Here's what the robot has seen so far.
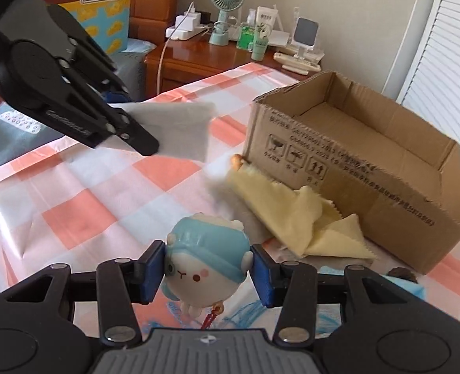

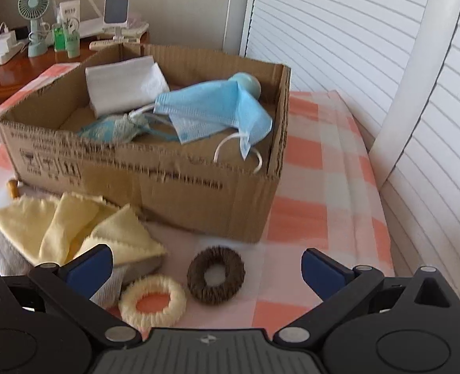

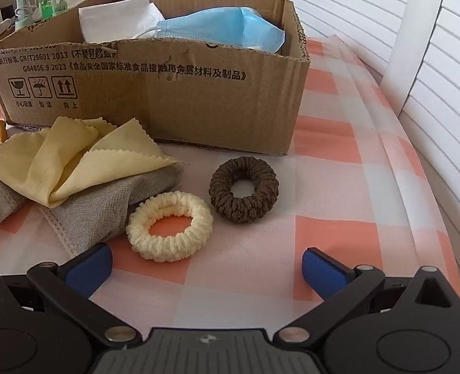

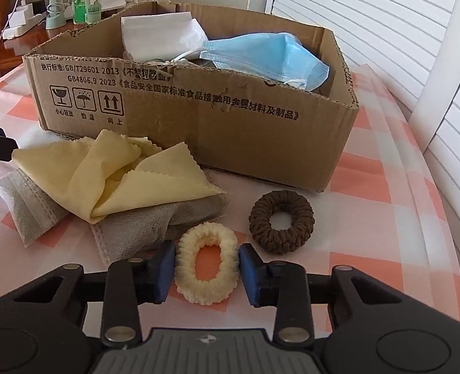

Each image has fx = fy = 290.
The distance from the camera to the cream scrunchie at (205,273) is 158 mm.
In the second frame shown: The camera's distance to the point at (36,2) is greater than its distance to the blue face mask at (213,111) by 243 mm.
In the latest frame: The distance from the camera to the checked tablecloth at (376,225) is 201 mm.
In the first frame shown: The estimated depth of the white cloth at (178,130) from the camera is 214 mm.
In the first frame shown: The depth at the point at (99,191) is 274 mm.
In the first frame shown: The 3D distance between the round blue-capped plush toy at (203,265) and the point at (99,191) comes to 194 mm.
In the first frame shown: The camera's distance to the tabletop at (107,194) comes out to 273 mm.
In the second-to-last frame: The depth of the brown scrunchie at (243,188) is 189 mm.
